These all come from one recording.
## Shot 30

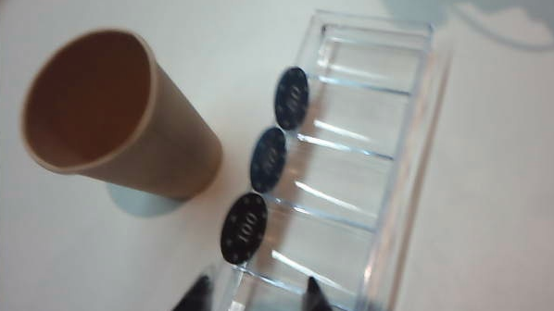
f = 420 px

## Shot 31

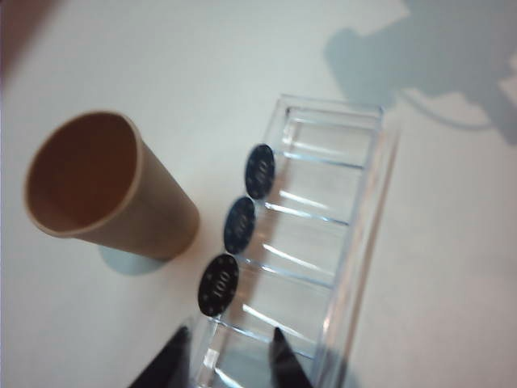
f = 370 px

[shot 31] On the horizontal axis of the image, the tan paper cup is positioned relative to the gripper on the left.
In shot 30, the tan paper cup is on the left.
